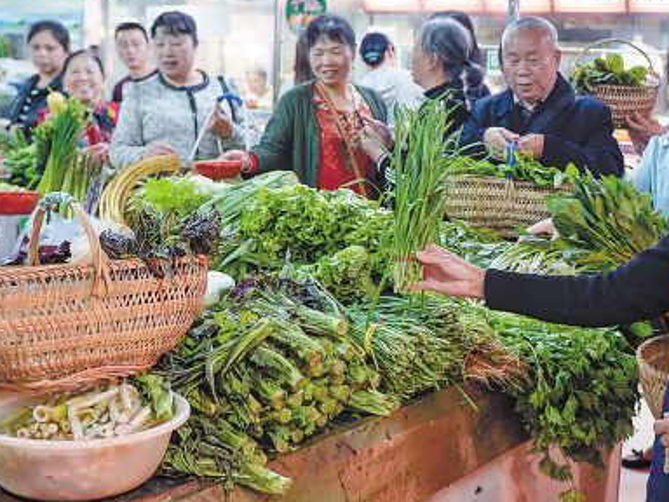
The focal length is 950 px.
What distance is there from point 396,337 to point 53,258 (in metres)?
0.79

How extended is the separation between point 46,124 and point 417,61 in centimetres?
199

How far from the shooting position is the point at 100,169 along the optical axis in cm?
456

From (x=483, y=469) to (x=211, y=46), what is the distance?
688 centimetres

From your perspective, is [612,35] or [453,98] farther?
[612,35]

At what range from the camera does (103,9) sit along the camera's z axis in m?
9.55

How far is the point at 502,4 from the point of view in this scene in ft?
22.3

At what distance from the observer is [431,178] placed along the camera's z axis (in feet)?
8.02

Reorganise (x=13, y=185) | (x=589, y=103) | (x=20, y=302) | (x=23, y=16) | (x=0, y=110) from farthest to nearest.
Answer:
(x=23, y=16) > (x=0, y=110) > (x=13, y=185) > (x=589, y=103) > (x=20, y=302)

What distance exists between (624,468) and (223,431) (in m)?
3.19

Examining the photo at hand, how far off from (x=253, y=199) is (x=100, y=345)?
1.33m

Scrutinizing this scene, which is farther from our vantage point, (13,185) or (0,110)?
(0,110)

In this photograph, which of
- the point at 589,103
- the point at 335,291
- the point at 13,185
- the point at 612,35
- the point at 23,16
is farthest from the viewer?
the point at 23,16

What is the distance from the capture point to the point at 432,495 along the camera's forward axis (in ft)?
7.89

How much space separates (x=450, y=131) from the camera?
14.9 ft

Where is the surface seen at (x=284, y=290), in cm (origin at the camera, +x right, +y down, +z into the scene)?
(-12, 9, 230)

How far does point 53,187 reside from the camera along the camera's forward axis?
4.55 meters

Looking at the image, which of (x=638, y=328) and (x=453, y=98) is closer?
(x=638, y=328)

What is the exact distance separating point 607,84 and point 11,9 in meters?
19.9

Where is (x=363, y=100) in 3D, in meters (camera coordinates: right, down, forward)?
(0.14, -0.72, 4.54)

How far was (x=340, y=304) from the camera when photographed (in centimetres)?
246

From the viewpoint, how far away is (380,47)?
22.0 ft

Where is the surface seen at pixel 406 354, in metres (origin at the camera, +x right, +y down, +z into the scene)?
(0.17, 0.24, 2.23)
